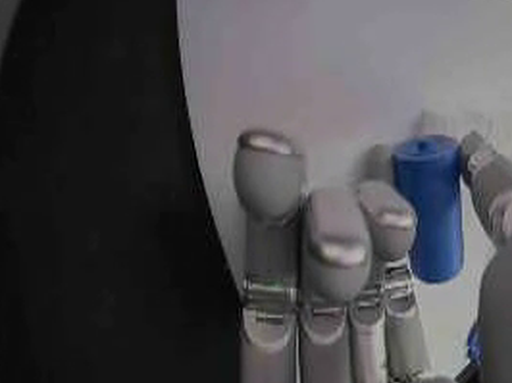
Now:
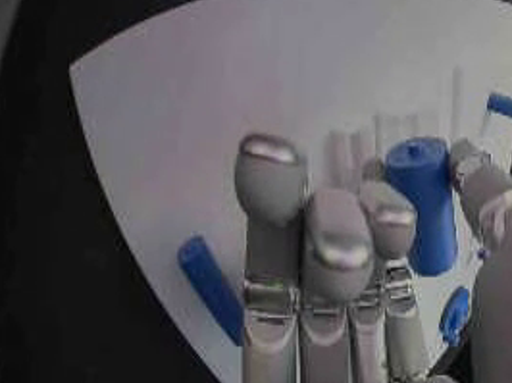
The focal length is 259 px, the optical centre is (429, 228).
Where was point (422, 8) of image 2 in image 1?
[508, 11]
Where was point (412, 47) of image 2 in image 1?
[496, 44]
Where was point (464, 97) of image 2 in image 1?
out of view
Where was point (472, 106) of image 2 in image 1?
out of view
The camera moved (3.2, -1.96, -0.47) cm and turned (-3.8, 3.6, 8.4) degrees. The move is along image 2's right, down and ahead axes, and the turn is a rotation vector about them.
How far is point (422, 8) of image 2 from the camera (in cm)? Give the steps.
In image 1: (508, 11)
Lens distortion: too large to triangulate
Depth ≈ 15.4 cm
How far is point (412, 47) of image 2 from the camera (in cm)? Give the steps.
In image 1: (496, 44)
Lens distortion: too large to triangulate
Depth ≈ 16.1 cm
